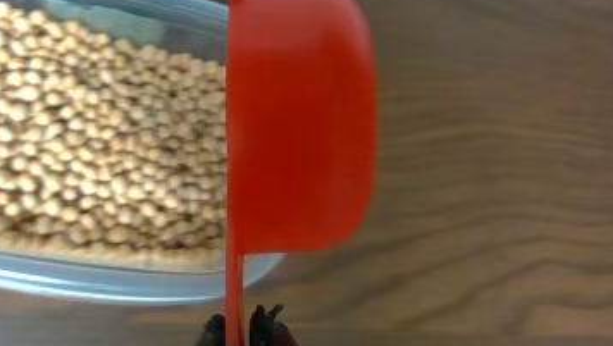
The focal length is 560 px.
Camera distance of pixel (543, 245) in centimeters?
37.2cm
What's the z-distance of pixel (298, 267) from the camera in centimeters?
30.2cm
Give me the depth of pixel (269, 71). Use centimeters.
10.2cm
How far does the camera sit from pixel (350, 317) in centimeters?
31.0cm
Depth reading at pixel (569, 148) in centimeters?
39.3cm
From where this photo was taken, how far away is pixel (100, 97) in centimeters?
22.3cm
